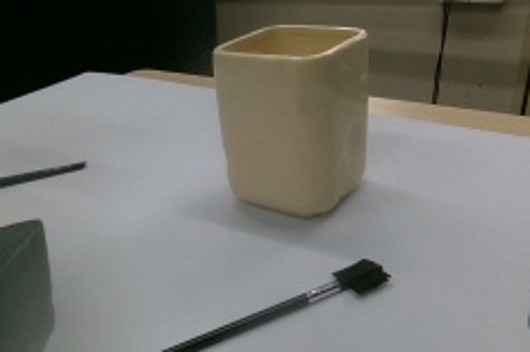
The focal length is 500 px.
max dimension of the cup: 14 centimetres.
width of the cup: 10 centimetres.
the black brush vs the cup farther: The cup.
